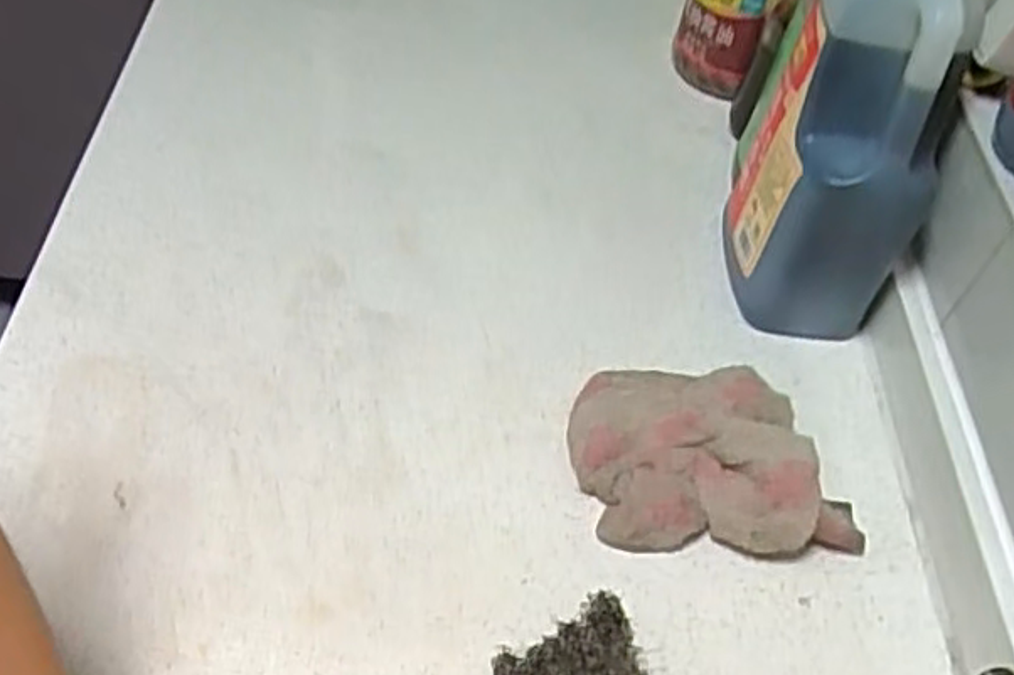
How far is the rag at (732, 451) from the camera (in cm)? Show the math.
Edge pixels: (577, 396), (863, 552)
Actual span: about 19.5 cm
Span in the image = sqrt((863 - 577)^2 + (552 - 396)^2) = 326 px
Focal length: about 980 px
Depth = focal length * actual span / span in the image = 980 * 19.5 / 326 = 58.6 cm
